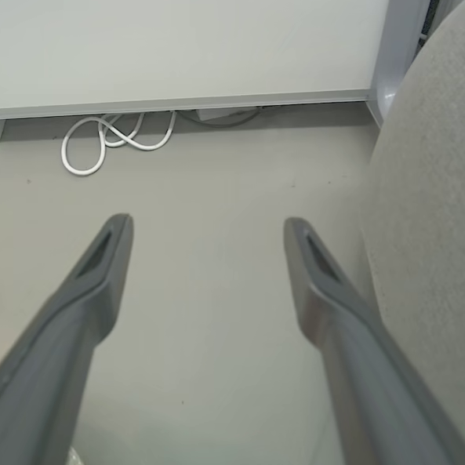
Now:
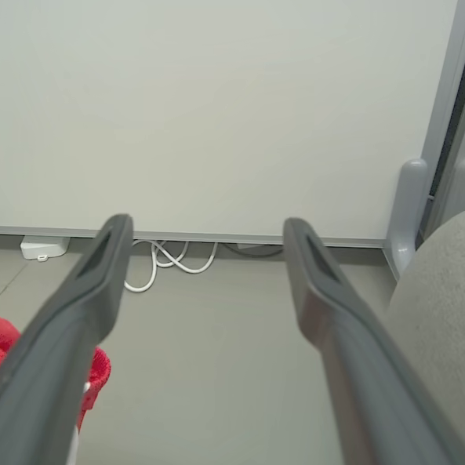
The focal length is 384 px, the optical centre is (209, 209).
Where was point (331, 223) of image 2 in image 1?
[308, 74]
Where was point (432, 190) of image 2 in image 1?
[427, 21]
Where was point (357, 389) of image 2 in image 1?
on the gripper
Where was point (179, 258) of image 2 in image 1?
[132, 135]
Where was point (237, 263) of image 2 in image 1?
[200, 136]
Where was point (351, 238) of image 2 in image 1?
[331, 91]
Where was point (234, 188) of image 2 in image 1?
[185, 33]
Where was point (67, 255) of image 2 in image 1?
[2, 144]
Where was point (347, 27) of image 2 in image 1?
out of view
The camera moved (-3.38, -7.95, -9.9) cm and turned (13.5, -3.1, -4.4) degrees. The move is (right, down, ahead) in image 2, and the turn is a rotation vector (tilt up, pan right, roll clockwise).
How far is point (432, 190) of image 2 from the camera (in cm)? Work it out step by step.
Match in image 1: (427, 21)
Lens distortion: too large to triangulate
Depth by eye ≈ 65.1 cm
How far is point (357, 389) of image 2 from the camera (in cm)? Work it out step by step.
Match in image 1: it moves with the camera, so can't triangulate
Depth by eye ≈ 6.4 cm
